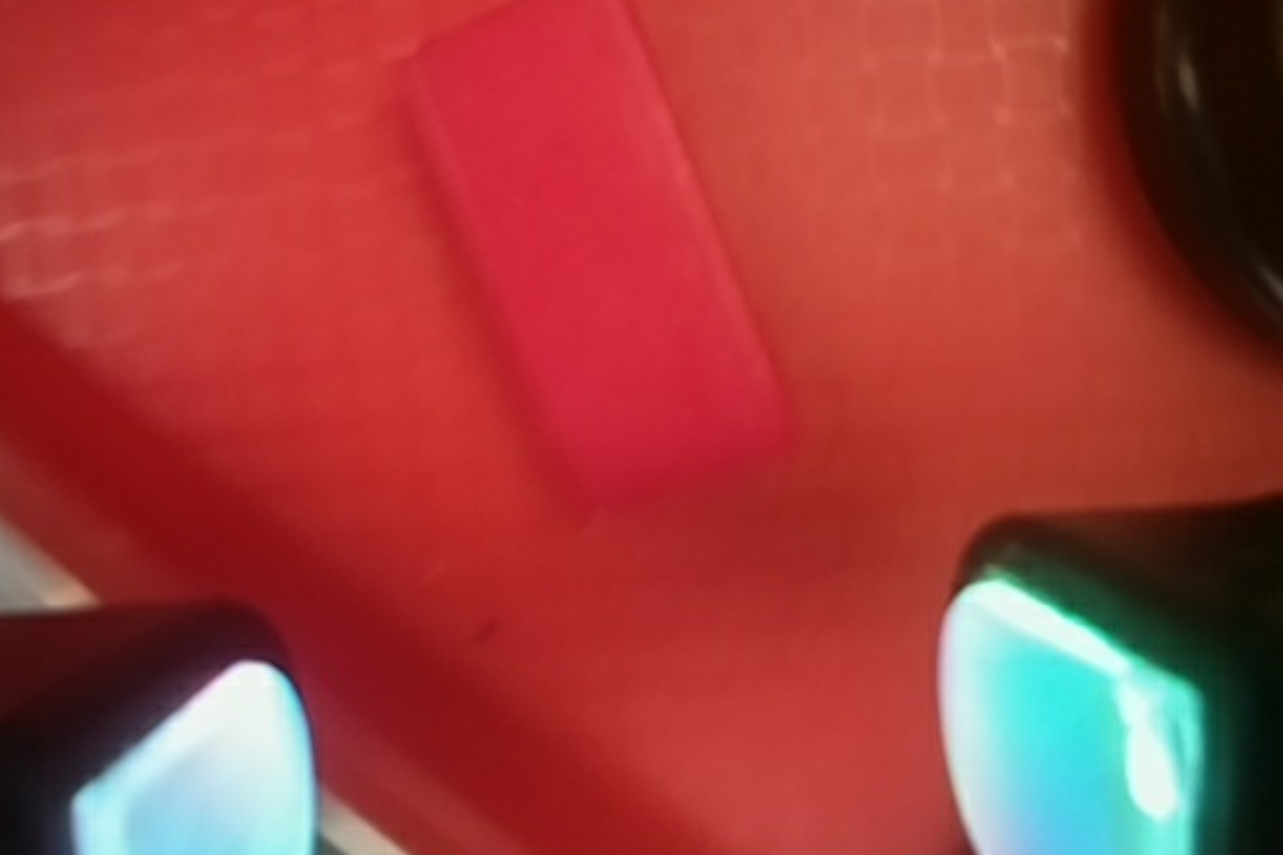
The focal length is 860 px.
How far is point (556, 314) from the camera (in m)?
0.10
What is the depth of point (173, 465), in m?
0.12
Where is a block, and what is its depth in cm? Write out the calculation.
Pixel: (595, 238)
Edges: (497, 9), (687, 489)
Size in the image = √((687 − 497)² + (489 − 9)²) = 516 px
Physical size ≈ 6.0 cm
Distance from the camera = focal length × physical size / size in the image = 860 × 6.0 / 516 = 10.0 cm
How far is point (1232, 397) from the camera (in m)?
0.11
